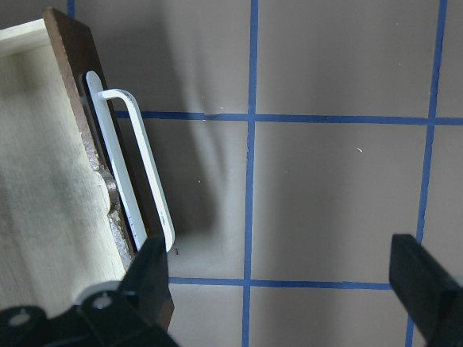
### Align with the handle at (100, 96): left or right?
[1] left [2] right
[1]

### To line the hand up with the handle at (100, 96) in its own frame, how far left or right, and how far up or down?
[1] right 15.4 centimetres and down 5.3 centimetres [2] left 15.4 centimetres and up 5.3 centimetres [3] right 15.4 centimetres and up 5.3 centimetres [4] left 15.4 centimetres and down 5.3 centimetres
[2]

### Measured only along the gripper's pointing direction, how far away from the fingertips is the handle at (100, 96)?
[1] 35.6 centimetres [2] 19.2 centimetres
[2]

